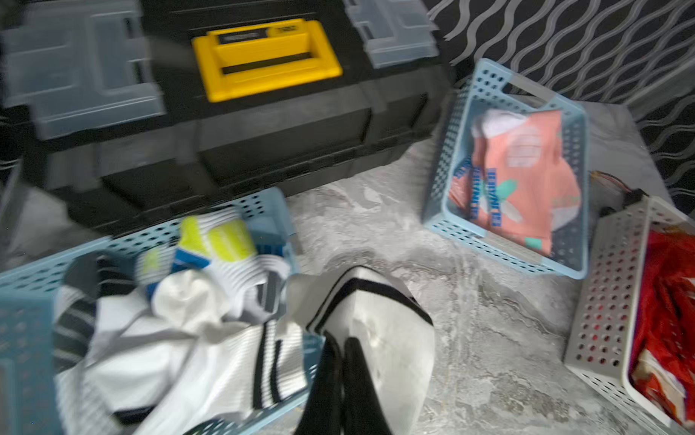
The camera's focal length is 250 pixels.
Need to know the nearer one: the point at (166, 35) or the point at (489, 433).

The point at (166, 35)

I'm trying to tell which is farther from the camera, the point at (297, 77) or the point at (458, 198).

The point at (458, 198)

Of the point at (529, 225) and the point at (638, 66), which lies nearer to the camera?

The point at (529, 225)

Could you tell me how far apart the point at (638, 66) and the point at (297, 77) really are?

740 mm

dist the point at (529, 225) to the point at (458, 198)?

101 mm

What depth does the camera see the point at (462, 235) at?

372 mm

If you stretched a string from the point at (462, 235) straight to the point at (166, 35), how long would it be?

402 mm

